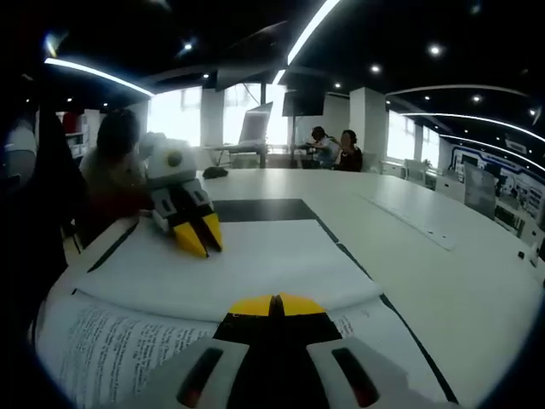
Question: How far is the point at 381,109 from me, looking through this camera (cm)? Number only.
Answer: 340.9

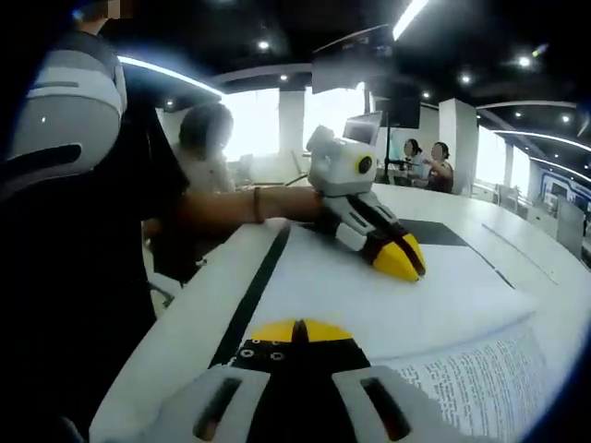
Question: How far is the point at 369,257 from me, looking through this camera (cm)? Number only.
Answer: 21.2

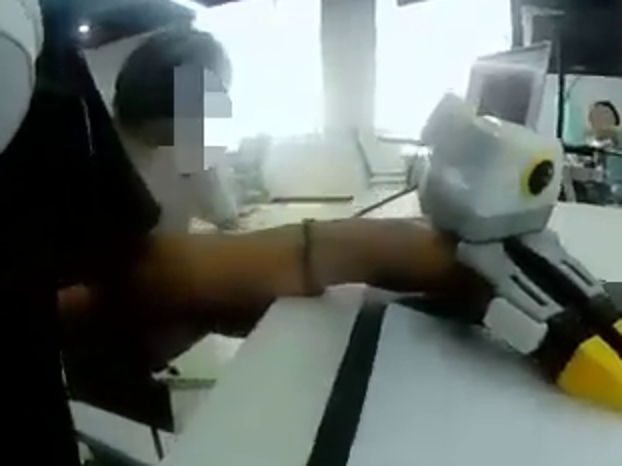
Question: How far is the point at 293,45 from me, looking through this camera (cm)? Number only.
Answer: 442.7

